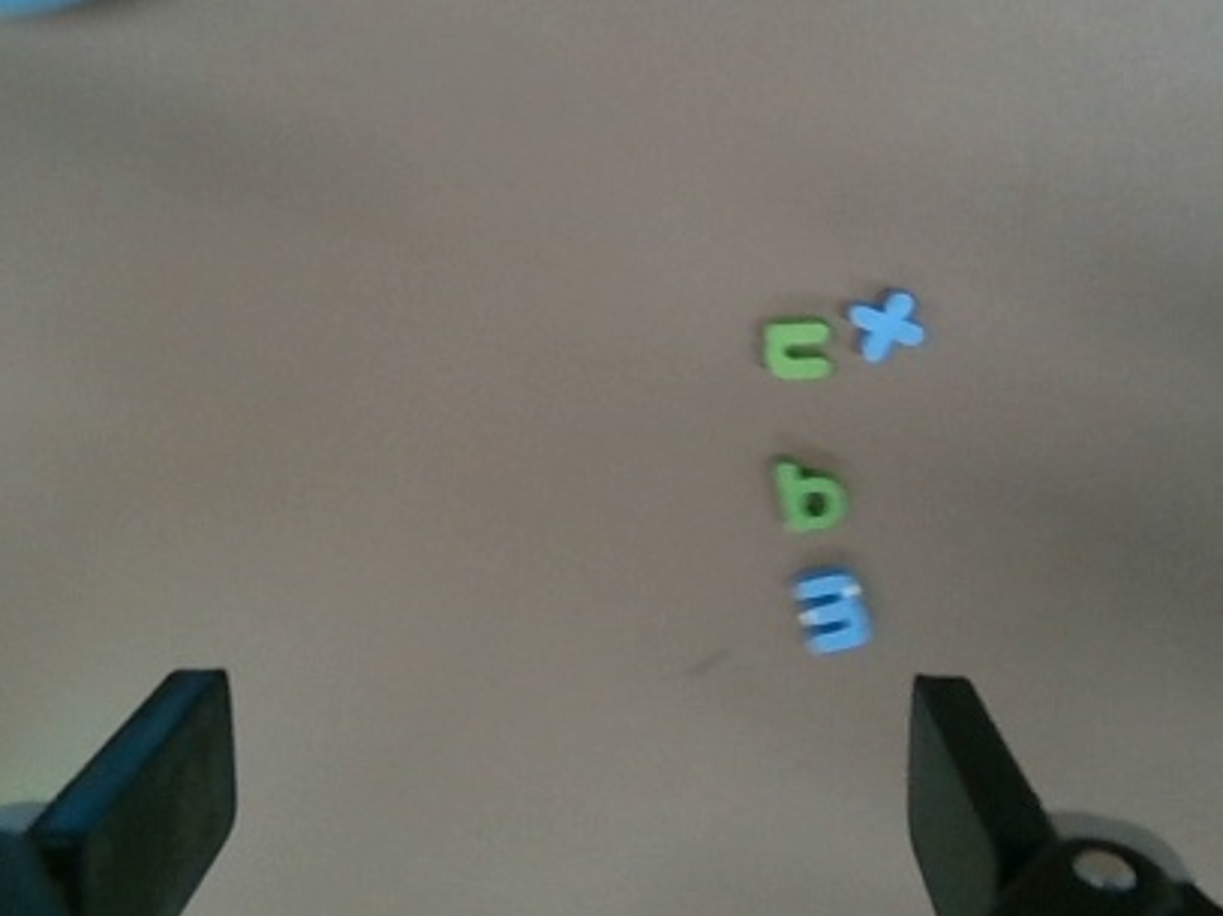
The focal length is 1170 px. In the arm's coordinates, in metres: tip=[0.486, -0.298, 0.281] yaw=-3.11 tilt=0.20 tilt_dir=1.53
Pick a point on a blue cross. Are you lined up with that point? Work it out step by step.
Blue cross: at (884, 325)
Going straight down, the gripper lands at: (627, 243)
Error right in the picture ≈ 0.099 m
Error up in the picture ≈ -0.033 m
Picture right, in the arm's axes = (cos(yaw), sin(yaw)) = (cos(-3.11), sin(-3.11)) = (-1.000, -0.032)
Picture up, in the arm's axes = (-sin(yaw), cos(yaw)) = (0.032, -1.000)
Move = error right · picture right + error up · picture up = 0.099 · (-1.000, -0.032) + (-0.033) · (0.032, -1.000) = (-0.100, 0.030) m
New position = tip + move = (0.486, -0.298) + (-0.100, 0.030) = (0.386, -0.268) m
Distance to move = √((-0.100)² + 0.030²) = 0.104 m
Lined up (within 0.02 m)? 0.104 ≥ 0.02, so no
